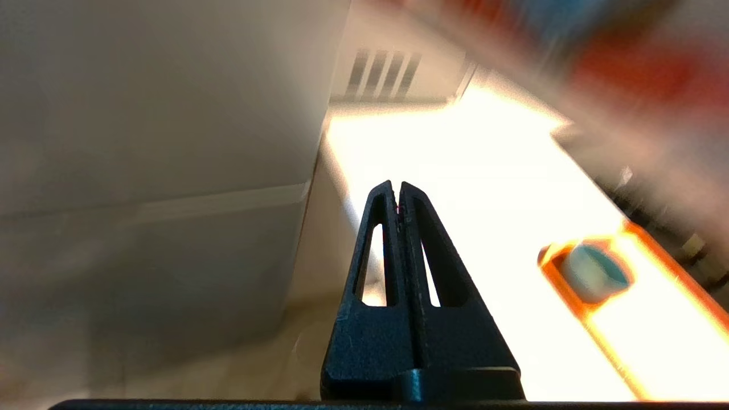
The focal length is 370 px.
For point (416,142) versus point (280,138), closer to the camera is point (280,138).
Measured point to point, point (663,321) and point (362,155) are 610 mm apart.
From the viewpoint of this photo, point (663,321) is 640 mm away.
